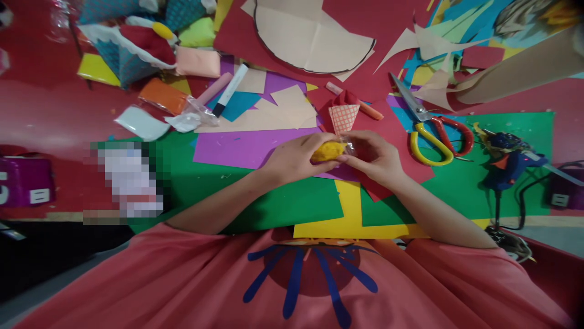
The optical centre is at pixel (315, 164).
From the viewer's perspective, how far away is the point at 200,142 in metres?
0.254

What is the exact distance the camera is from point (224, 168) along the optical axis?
0.256 metres

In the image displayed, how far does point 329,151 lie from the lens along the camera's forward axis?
201 mm

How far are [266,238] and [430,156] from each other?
355 mm

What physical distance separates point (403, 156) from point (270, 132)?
0.246 metres

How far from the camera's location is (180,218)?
21.6cm

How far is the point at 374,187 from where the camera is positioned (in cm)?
26.6

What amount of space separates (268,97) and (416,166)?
1.017 ft

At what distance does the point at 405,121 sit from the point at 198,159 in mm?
378

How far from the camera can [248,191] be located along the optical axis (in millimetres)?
208

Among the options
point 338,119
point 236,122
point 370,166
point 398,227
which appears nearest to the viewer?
point 370,166

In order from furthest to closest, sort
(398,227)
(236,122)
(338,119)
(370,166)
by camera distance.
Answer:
1. (398,227)
2. (236,122)
3. (338,119)
4. (370,166)

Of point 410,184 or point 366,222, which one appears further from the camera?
point 366,222

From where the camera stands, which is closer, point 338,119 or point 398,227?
point 338,119

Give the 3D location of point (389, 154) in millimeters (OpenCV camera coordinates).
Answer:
(93, -17, 183)

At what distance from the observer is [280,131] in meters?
0.253

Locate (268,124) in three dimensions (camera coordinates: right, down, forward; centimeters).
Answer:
(-8.2, -9.2, 25.2)

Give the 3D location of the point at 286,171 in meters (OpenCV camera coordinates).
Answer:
(-0.038, 0.012, 0.191)

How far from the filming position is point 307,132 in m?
0.254

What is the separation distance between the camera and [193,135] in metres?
0.253

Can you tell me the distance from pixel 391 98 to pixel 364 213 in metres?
0.281

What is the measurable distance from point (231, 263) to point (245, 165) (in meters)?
0.179
